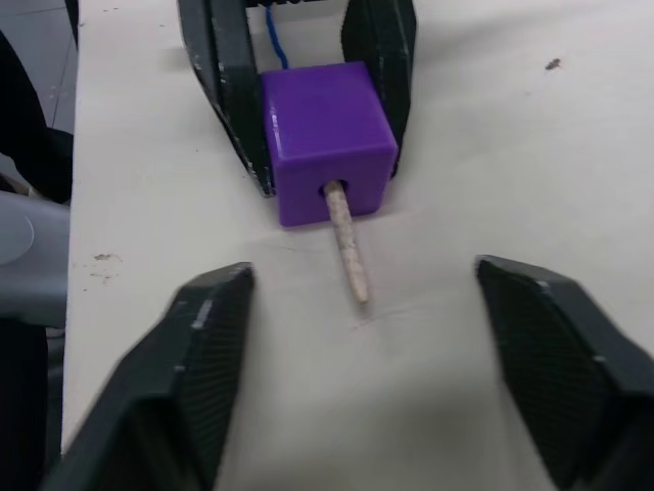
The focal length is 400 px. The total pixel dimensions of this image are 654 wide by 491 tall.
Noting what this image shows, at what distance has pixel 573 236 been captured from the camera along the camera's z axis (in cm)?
10.5

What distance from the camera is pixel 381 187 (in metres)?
0.104

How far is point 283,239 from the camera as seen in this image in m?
0.107

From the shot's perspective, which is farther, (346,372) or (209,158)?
(209,158)

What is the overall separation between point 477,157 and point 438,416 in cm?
7.4

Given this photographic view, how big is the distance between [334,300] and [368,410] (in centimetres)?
2.6

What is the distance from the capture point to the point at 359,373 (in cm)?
9.0

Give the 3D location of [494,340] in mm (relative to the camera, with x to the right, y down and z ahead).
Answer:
(40, 24, 95)

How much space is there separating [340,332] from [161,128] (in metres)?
0.088

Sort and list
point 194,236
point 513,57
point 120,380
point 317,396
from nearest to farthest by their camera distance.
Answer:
point 120,380
point 317,396
point 194,236
point 513,57

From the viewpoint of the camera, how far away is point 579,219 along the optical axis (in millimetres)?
108

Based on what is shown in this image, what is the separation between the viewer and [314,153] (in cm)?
9.1

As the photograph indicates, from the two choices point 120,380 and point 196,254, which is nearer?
point 120,380

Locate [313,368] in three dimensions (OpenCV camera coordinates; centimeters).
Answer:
(-0.3, 2.9, 9.1)

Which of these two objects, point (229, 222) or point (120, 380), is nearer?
point (120, 380)

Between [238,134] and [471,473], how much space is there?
3.50 inches

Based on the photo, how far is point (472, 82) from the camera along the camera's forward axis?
134mm

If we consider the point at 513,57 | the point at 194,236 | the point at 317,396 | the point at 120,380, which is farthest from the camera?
the point at 513,57

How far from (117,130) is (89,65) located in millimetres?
39

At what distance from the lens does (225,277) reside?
8.8 cm

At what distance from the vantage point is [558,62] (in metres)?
0.140

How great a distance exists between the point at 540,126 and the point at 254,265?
9.7cm

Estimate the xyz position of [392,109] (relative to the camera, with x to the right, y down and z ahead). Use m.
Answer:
(0.017, -0.033, 0.102)
